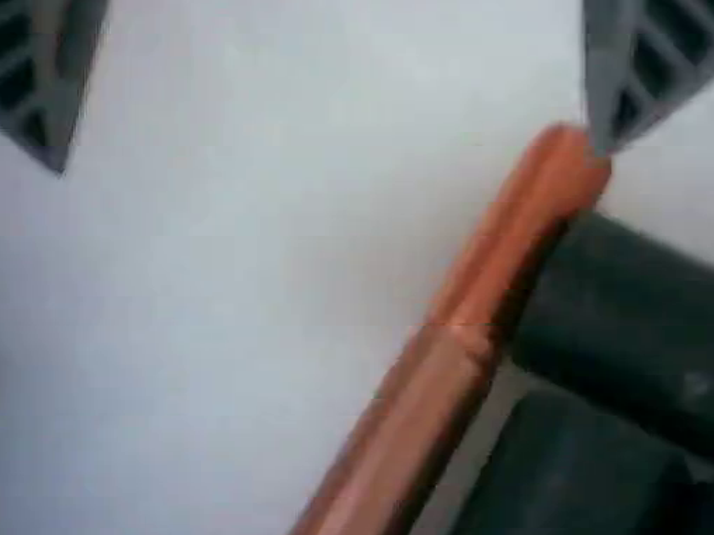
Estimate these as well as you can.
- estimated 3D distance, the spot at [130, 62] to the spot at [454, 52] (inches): 3
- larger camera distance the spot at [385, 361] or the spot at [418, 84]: spot at [385, 361]
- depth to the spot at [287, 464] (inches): 7
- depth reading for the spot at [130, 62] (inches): 5
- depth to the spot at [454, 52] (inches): 5
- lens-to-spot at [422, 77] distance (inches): 5
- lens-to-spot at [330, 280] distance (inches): 6
